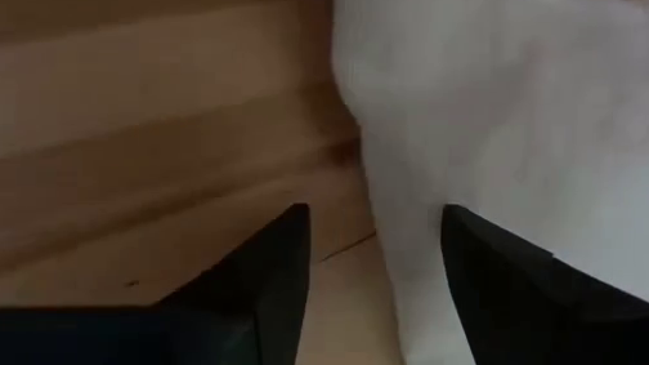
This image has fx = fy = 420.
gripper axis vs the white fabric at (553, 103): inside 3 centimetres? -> no
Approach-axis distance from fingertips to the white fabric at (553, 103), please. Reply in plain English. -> The white fabric at (553, 103) lies ahead of the gripper tips, along the gripper axis, by 4.8 centimetres.
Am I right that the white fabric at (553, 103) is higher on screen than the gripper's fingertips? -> Yes.
